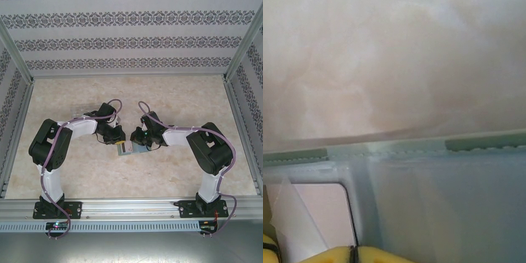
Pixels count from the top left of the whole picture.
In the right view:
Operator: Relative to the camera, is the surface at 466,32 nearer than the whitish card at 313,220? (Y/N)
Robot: Y
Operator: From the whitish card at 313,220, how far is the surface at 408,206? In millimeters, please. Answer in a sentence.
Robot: Between the whitish card at 313,220 and the surface at 408,206, the distance is 37 mm.
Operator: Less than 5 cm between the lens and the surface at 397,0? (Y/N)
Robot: N
